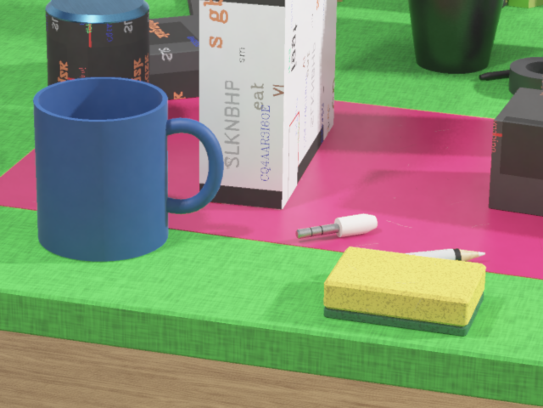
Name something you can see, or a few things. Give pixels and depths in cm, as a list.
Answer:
- plug (341, 227): 131.5 cm
- mug (110, 167): 125.7 cm

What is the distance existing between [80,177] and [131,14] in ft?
0.63

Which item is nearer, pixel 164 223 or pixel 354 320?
pixel 354 320

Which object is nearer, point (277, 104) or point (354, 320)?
point (354, 320)

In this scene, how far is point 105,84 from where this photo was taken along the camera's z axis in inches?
52.05

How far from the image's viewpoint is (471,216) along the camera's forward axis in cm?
135.8

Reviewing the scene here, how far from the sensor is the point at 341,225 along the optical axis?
1.31m

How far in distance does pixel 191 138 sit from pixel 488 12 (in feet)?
0.95

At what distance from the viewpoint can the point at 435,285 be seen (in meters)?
1.20

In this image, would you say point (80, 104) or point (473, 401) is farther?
point (473, 401)

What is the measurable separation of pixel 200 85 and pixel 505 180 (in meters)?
0.22

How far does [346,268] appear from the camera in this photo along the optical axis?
3.998 feet

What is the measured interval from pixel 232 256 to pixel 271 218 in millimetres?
66

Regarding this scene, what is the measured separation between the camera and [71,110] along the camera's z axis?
1.32 m

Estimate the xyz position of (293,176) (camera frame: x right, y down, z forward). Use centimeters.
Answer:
(1.5, -1.9, 138.8)

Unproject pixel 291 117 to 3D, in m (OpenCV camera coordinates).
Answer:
(0.014, -0.059, 1.362)

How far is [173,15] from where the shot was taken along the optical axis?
1780 millimetres

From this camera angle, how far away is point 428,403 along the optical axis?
266.5 cm
